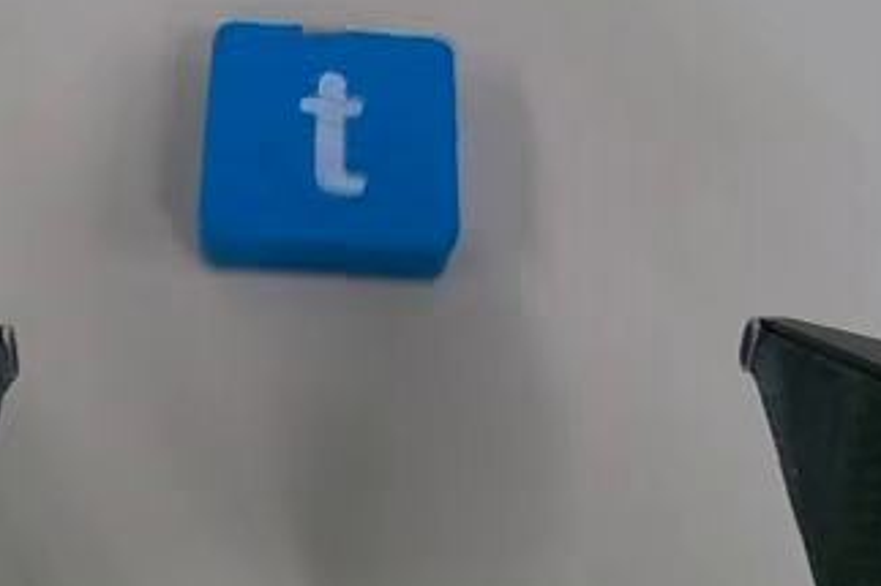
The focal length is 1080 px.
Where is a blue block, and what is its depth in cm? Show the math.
Pixel: (331, 124)
Opposite edges: (207, 142), (457, 158)
Span in the image = √((457 - 207)² + (158 - 142)²) = 251 px
True span ≈ 3.1 cm
Distance from the camera = focal length · true span / span in the image = 1080 · 3.1 / 251 = 13.3 cm
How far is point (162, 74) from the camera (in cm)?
15.0
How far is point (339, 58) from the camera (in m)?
0.14
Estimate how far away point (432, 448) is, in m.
0.13
